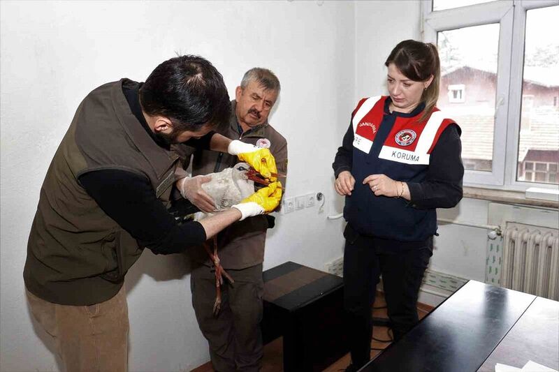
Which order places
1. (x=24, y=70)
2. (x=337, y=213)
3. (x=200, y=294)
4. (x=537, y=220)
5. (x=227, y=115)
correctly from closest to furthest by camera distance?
(x=227, y=115) < (x=24, y=70) < (x=200, y=294) < (x=537, y=220) < (x=337, y=213)

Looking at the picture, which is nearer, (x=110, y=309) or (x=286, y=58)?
(x=110, y=309)

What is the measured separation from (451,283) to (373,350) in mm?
771

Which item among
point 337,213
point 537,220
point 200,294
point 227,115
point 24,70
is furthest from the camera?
point 337,213

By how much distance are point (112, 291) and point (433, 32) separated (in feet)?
8.12

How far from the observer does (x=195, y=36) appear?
6.30 feet

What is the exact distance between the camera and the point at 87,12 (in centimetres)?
156

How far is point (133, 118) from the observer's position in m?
1.08

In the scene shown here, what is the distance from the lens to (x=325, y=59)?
8.96ft

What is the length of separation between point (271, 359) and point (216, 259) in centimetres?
94

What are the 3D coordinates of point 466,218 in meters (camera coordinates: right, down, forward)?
(1.22, 0.21, 2.63)

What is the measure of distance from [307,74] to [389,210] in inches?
50.4

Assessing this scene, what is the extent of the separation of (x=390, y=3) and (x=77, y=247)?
2543 mm

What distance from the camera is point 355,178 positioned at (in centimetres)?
178

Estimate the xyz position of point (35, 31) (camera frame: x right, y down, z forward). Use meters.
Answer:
(-0.87, -0.55, 1.44)

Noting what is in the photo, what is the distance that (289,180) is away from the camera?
257 cm

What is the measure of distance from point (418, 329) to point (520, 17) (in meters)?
2.02

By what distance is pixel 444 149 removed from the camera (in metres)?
1.60

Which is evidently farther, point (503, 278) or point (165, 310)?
point (503, 278)

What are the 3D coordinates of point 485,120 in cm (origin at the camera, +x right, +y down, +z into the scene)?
(130, -42, 255)

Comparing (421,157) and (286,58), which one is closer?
(421,157)

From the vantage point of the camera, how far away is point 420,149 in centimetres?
162

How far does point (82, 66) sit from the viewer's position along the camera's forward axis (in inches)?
62.2
